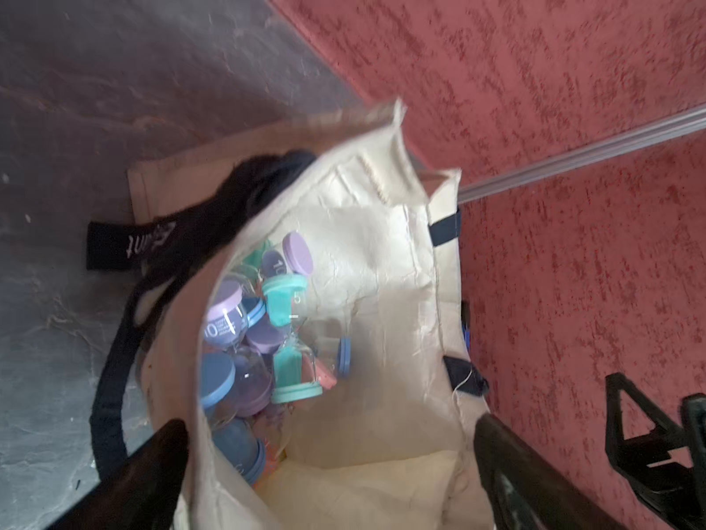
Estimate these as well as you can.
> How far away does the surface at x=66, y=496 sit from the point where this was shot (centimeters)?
About 19.9 cm
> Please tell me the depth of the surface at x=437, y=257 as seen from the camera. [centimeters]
About 33.8 cm
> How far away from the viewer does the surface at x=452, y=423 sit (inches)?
About 10.8 in
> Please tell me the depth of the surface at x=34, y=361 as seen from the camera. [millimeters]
About 196 mm
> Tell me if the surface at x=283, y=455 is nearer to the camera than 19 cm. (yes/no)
No
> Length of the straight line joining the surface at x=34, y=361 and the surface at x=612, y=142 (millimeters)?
About 1069 mm
